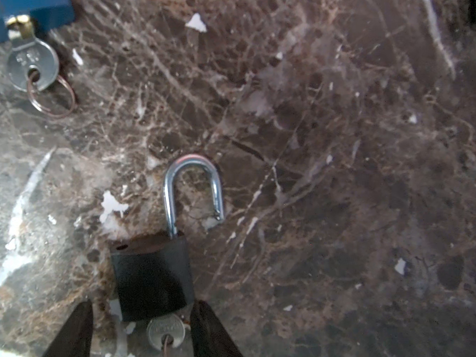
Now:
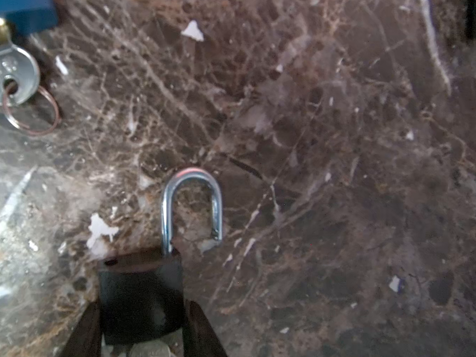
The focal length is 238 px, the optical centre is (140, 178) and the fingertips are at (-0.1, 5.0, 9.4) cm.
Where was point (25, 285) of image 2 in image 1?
[44, 255]
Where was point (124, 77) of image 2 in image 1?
[133, 67]
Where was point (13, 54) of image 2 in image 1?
[36, 47]
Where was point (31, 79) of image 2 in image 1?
[52, 69]
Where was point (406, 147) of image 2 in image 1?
[410, 130]
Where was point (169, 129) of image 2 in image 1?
[174, 113]
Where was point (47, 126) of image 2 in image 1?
[65, 111]
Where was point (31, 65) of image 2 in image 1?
[51, 56]
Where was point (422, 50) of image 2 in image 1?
[423, 35]
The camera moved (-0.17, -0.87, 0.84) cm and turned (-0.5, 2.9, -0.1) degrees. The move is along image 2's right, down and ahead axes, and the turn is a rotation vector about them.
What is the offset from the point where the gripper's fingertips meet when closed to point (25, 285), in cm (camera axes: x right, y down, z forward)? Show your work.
Same point in image 1: (44, 255)
Lens distortion: small
Corrected for the turn = (44, 255) rotated by (0.5, -2.9, 0.1) degrees = (30, 254)
Disparity in y = 254 - 285 = -31 px
Pixels from centre = 254 - 178 = 76 px
Depth = (focal length · move down - pixels from centre · move ahead) / disparity = (238 · (-0.87) - 76 · 0.84) / (-31) = (-207.06 - 63.84) / (-31) = -270.9 / (-31) = 8.7 cm
Right of the camera ≈ -4.2 cm
Down from the camera ≈ 3.6 cm
From the fingertips = (right, down, depth) - fingertips = (-4.2, 3.6, 8.7) - (-0.1, 5.0, 9.4) = (-4.1, -1.4, -0.7) cm
If I closed now, would that point be between the fingertips? maybe
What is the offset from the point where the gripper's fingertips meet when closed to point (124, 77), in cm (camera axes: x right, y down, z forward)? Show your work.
Same point in image 1: (133, 67)
Lens distortion: small
Corrected for the turn = (133, 67) rotated by (0.5, -2.9, 0.1) degrees = (121, 64)
Disparity in y = 64 - 77 = -13 px
Pixels from centre = 64 - 178 = -114 px
Depth = (focal length · move down - pixels from centre · move ahead) / disparity = (238 · (-0.87) - (-114) · 0.84) / (-13) = (-207.06 - (-95.76)) / (-13) = -111.3 / (-13) = 8.6 cm
Right of the camera ≈ -0.6 cm
Down from the camera ≈ -3.4 cm
From the fingertips = (right, down, depth) - fingertips = (-0.6, -3.4, 8.6) - (-0.1, 5.0, 9.4) = (-0.5, -8.4, -0.8) cm
If I closed now, would that point be between the fingertips? no
